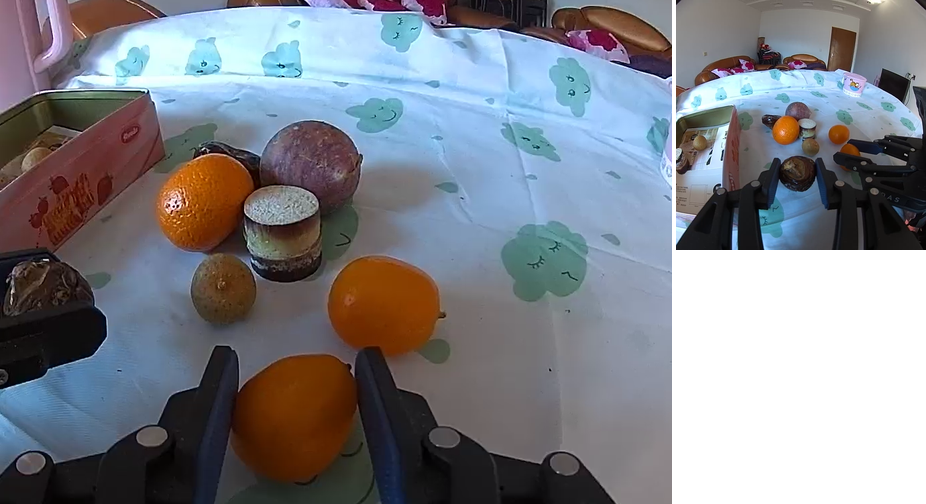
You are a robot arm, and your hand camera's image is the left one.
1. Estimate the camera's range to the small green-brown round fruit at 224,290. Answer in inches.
~5.9 inches.
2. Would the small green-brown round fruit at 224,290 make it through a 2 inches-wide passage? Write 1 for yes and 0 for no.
1
